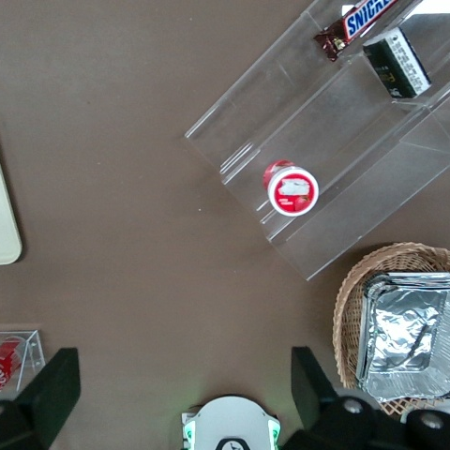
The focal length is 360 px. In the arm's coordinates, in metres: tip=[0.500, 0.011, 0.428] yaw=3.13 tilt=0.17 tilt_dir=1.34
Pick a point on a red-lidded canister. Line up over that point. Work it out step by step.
Red-lidded canister: pixel (292, 190)
Going straight down, the gripper lands at: (214, 178)
Gap right in the picture ≈ 0.091 m
Gap up in the picture ≈ 0.015 m (as if seen from straight overhead; perspective puts the point's pixel below the landing spot)
Picture right, in the arm's axes = (cos(yaw), sin(yaw)) = (cos(3.13), sin(3.13)) = (-1.000, 0.012)
Picture up, in the arm's axes = (-sin(yaw), cos(yaw)) = (-0.012, -1.000)
Move = gap right × picture right + gap up × picture up = 0.091 × (-1.000, 0.012) + 0.015 × (-0.012, -1.000) = (-0.091, -0.014) m
New position = tip + move = (0.500, 0.011) + (-0.091, -0.014) = (0.409, -0.003) m
Length of the move = √((-0.091)² + (-0.014)²) = 0.092 m
Lined up before the move (within 0.02 m)? 0.092 ≥ 0.02, so no
